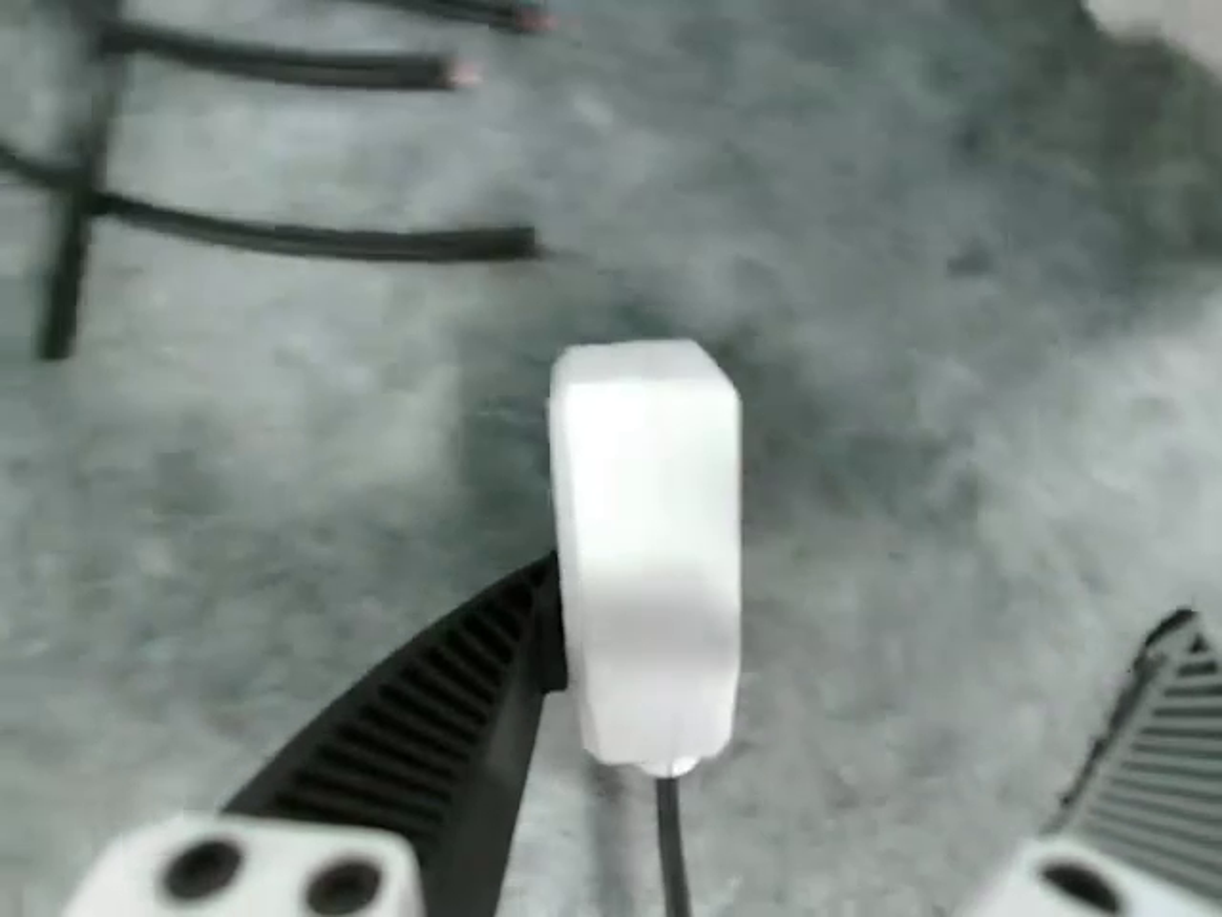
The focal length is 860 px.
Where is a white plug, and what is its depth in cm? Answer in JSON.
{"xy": [642, 411], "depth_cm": 9.6}
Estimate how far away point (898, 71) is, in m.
0.105
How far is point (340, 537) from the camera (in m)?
0.128
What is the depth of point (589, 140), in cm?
11.0
